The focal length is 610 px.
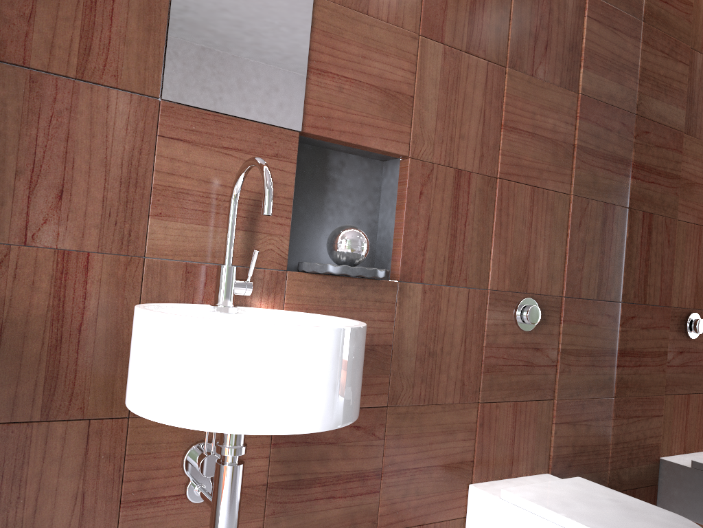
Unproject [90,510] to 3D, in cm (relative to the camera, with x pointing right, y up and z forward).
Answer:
(-50, -47, 117)

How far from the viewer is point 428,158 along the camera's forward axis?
1.59 m

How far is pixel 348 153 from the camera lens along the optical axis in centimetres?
160

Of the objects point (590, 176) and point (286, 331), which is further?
point (590, 176)

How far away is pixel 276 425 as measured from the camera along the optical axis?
0.92m

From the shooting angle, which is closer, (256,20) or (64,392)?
(64,392)

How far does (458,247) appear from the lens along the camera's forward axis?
1.66m

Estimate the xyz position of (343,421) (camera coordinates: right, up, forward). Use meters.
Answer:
(-0.01, -0.26, 1.01)

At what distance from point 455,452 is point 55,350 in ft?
3.46

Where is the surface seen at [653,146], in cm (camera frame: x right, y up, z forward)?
(99, 38, 199)

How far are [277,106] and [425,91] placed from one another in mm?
439

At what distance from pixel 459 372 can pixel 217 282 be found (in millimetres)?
759

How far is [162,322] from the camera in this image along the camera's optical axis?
942 millimetres

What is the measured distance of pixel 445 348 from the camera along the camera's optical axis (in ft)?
5.37

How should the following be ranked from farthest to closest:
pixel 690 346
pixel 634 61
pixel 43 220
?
1. pixel 634 61
2. pixel 690 346
3. pixel 43 220

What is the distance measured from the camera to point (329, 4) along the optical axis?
1.42 meters

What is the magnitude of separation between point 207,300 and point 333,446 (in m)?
0.48

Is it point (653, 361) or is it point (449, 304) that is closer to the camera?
point (449, 304)

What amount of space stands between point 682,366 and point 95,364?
1648 mm

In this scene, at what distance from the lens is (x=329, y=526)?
146cm

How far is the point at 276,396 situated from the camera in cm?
92

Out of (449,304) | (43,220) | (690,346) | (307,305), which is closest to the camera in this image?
(43,220)

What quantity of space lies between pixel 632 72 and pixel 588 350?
938 millimetres
